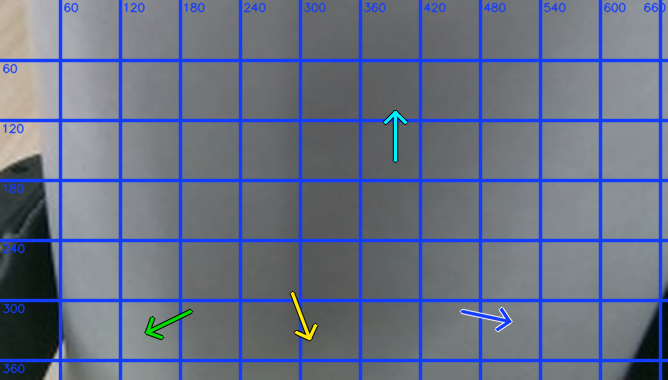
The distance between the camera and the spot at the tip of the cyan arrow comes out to 4.7 centimetres.
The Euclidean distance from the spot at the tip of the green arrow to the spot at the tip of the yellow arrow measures 1.7 centimetres.
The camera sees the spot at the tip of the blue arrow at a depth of 6.0 centimetres.
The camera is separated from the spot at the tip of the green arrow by 6.2 centimetres.
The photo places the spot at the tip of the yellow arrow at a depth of 5.9 centimetres.
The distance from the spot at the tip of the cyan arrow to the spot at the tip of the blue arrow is 2.5 centimetres.
